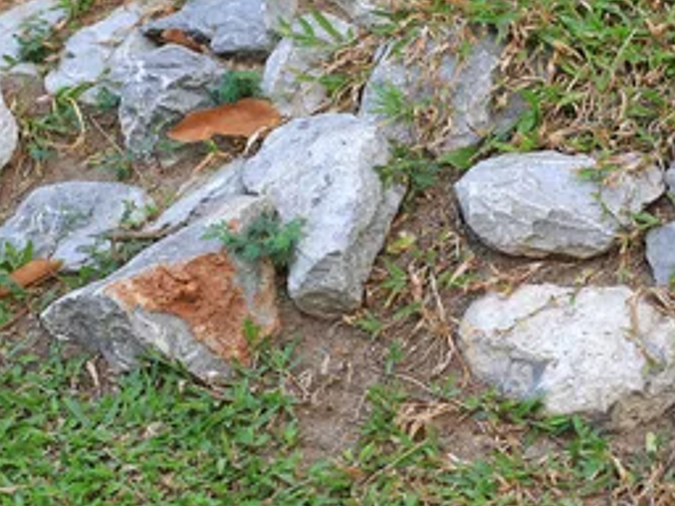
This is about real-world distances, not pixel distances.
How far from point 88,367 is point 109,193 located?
50 cm

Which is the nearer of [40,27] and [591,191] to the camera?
[591,191]

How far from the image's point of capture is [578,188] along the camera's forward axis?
378cm

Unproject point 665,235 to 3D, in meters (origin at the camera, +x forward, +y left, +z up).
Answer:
(3.74, -0.71, 0.04)

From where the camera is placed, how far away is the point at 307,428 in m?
3.68

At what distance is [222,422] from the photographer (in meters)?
3.69

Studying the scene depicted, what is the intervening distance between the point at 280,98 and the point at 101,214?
1.65ft

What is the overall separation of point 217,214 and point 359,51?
22.7 inches

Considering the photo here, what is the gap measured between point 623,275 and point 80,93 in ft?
4.82

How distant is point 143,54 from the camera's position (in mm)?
4299

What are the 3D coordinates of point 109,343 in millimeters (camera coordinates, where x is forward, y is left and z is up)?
(3797, 489, -195)

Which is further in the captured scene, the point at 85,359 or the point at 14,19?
the point at 14,19

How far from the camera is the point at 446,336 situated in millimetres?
3748

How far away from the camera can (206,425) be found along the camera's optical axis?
3.68 meters

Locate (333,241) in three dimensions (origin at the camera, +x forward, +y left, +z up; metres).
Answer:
(3.75, 0.01, 0.03)

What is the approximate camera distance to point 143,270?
3741 mm

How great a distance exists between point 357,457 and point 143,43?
52.3 inches

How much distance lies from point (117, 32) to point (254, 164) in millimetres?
663

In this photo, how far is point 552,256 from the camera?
381 cm

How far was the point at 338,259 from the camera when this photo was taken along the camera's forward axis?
12.3 ft
